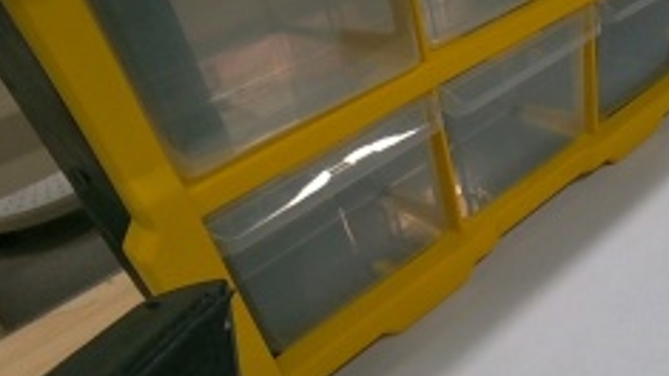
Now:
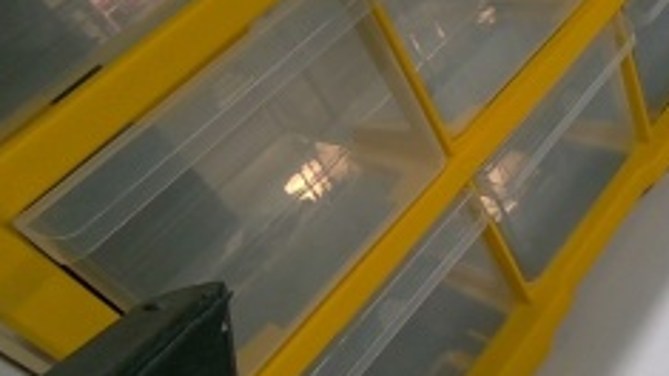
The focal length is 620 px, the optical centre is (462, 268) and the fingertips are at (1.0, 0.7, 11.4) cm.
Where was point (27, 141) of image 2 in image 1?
out of view
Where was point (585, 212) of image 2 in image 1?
[526, 177]
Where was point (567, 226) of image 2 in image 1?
[508, 183]
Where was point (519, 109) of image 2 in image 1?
[491, 46]
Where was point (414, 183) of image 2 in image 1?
[385, 73]
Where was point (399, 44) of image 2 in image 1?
out of view
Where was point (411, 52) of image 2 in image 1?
out of view
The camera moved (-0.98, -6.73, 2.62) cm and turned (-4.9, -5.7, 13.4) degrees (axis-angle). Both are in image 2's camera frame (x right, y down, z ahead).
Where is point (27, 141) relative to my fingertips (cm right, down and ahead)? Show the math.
In image 1: out of view, so can't triangulate
Depth by eye ≈ 14.0 cm
Right of the camera ≈ -10.0 cm
Down from the camera ≈ -2.9 cm
From the fingertips = (right, down, depth) - fingertips = (-10.0, -2.9, 14.0) - (1.0, 0.7, 11.4) = (-11.0, -3.6, 2.6) cm
Would the fingertips close on that exact spot? no
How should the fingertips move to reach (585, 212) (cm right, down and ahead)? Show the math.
In image 1: (526, 177)
Lens distortion: small
With the camera's turn undone = (526, 177) rotated by (4.9, 5.7, -13.4) degrees = (560, 101)
Shift in y = 101 - 212 = -111 px
Pixels from centre = 101 - 268 = -167 px
Depth = (focal length × move down - pixels from centre × move ahead) / shift = (620 × (-6.73) - (-167) × 2.62) / (-111) = (-4172.6 - (-437.54)) / (-111) = -3735.06 / (-111) = 33.6 cm
Right of the camera = (x - centre x) × depth / focal length = (585 - 462) × 33.6 / 620 = 6.7 cm
Down from the camera = (y - centre y) × depth / focal length = (212 - 268) × 33.6 / 620 = -3.0 cm
From the fingertips = (right, down, depth) - fingertips = (6.7, -3.0, 33.6) - (1.0, 0.7, 11.4) = (5.7, -3.7, 22.2) cm
Would the fingertips close on that exact spot? no
